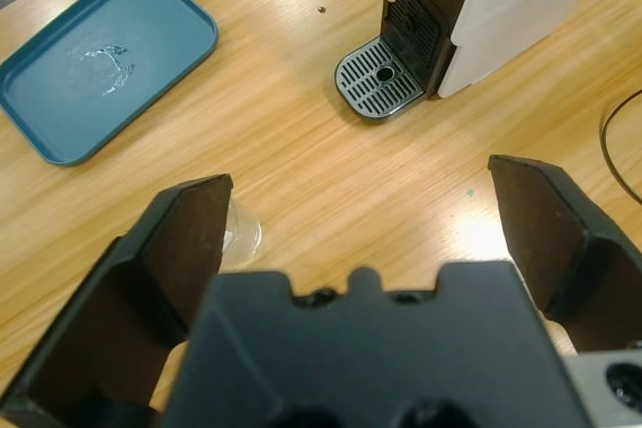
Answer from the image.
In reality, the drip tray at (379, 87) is 7.3 cm wide.
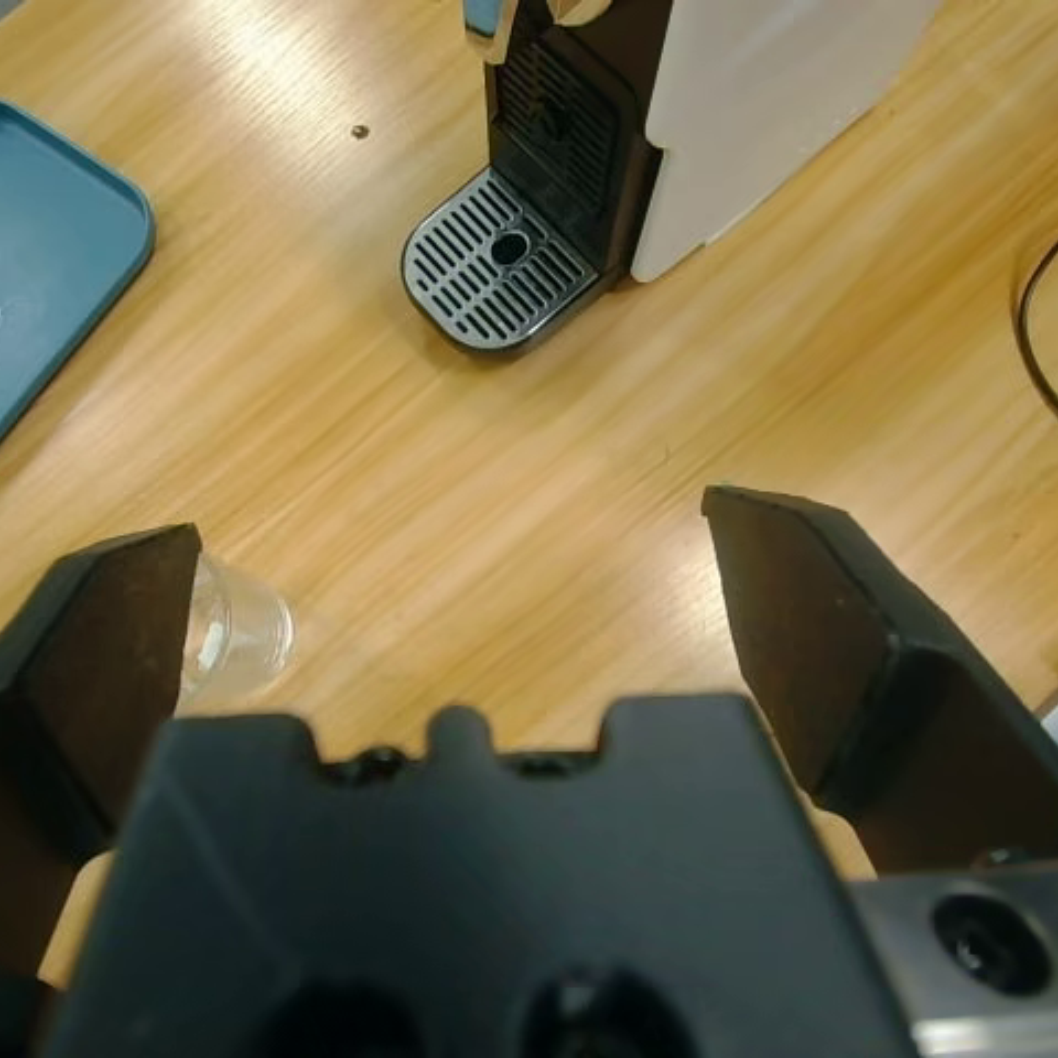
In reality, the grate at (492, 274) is 8.2 cm wide.
